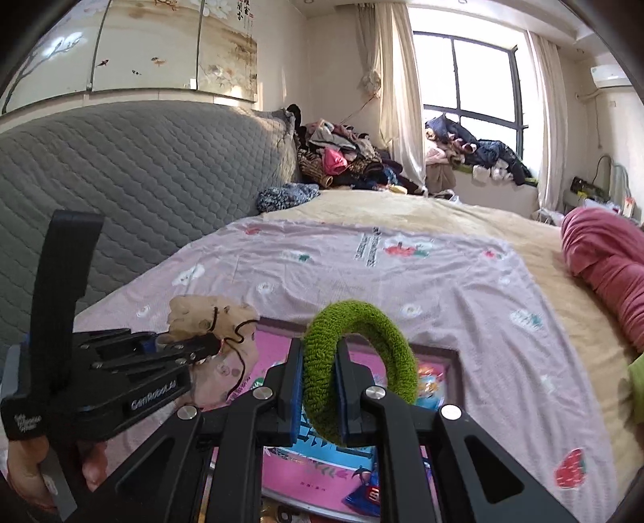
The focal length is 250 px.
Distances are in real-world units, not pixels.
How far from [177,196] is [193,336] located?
0.762 meters

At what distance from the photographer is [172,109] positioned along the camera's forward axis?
0.645m

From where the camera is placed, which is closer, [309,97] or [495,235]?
[495,235]

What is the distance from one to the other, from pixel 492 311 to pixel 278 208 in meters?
0.985

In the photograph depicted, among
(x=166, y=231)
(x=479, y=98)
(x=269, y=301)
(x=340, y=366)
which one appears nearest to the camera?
(x=340, y=366)

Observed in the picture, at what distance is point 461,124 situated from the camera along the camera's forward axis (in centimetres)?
216.4

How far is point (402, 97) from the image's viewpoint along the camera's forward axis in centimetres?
176.3

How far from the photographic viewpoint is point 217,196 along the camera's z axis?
0.904 m

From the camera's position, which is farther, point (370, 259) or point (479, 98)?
point (479, 98)

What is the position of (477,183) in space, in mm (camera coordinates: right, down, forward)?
(1641, -1018, 2047)

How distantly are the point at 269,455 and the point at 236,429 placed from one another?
0.204 m

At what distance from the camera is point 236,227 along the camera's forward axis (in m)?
0.789

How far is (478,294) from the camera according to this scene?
0.413 meters

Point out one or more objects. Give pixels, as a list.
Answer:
- green fuzzy hair ring [354, 362]

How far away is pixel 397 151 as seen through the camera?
199.5 cm

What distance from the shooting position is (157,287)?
48.4 cm

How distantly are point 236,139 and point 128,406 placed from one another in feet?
3.943

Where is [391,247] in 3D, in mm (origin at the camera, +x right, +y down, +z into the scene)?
(188, -89, 634)
